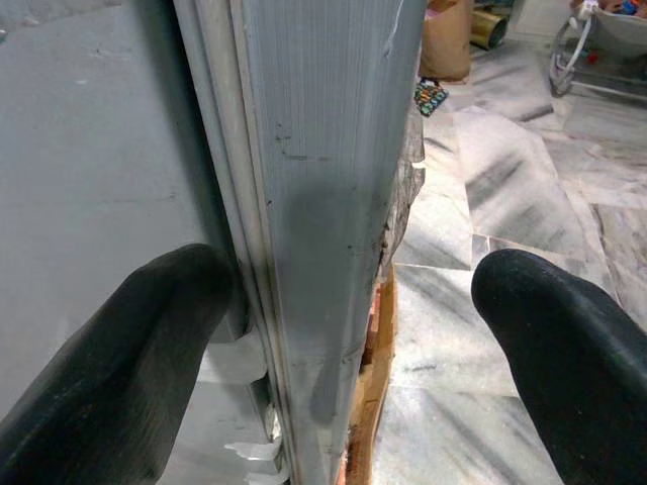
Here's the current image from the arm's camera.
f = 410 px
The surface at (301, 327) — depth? 0.126 m.
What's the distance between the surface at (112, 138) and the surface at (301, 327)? 0.073 m.
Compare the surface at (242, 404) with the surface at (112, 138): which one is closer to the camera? The surface at (112, 138).
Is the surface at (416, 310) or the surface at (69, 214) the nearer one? The surface at (69, 214).
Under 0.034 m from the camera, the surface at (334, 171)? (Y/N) N.
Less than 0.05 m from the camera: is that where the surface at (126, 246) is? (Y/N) N.
